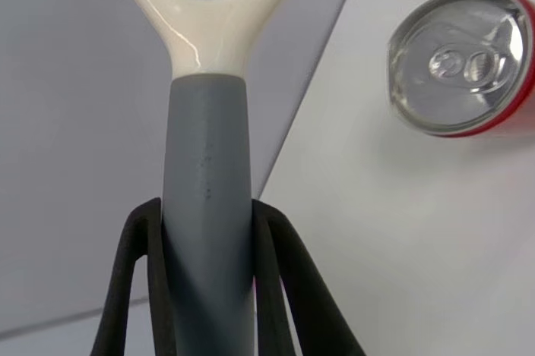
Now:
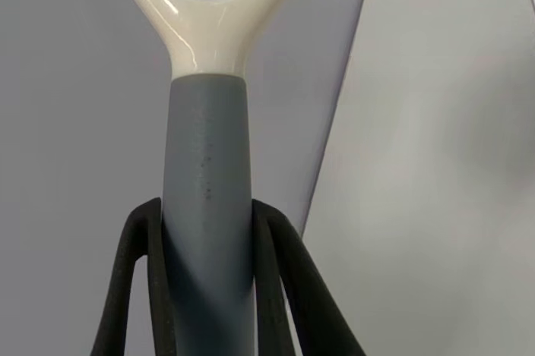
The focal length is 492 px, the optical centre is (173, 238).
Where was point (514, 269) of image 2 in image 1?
[396, 230]
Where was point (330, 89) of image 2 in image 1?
[303, 86]
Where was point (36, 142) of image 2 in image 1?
[91, 90]
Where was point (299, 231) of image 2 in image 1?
[262, 186]
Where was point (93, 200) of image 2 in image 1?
[120, 138]
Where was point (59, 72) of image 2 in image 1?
[117, 43]
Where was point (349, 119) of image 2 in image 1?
[312, 110]
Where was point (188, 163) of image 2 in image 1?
moved
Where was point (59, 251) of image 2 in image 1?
[89, 172]
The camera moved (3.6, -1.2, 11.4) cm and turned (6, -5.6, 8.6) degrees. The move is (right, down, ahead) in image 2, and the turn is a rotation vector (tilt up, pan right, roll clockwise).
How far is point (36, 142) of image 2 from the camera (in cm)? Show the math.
In image 1: (91, 90)
Lens distortion: small
Corrected for the turn = (91, 90) rotated by (-6, 5.6, -8.6) degrees = (124, 156)
Disparity in x = 124 - 36 = 88 px
Pixels from centre = 124 - 173 = -49 px
Depth = (focal length · move right - pixels from centre · move ahead) / disparity = (492 · 3.6 - (-49) · 11.4) / 88 = (1771.2 - (-558.6)) / 88 = 2329.8 / 88 = 26.5 cm
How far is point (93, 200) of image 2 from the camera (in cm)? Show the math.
In image 1: (120, 138)
Lens distortion: small
Corrected for the turn = (120, 138) rotated by (-6, 5.6, -8.6) degrees = (158, 196)
Disparity in x = 158 - 93 = 65 px
Pixels from centre = 158 - 173 = -15 px
Depth = (focal length · move right - pixels from centre · move ahead) / disparity = (492 · 3.6 - (-15) · 11.4) / 65 = (1771.2 - (-171)) / 65 = 1942.2 / 65 = 29.9 cm
